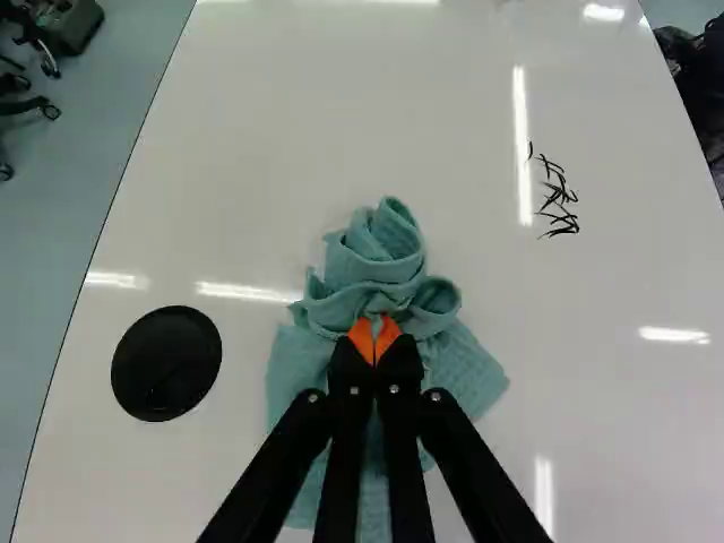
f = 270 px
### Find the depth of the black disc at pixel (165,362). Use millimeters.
214

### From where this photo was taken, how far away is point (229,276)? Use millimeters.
234

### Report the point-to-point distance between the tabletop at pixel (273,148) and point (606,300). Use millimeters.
338

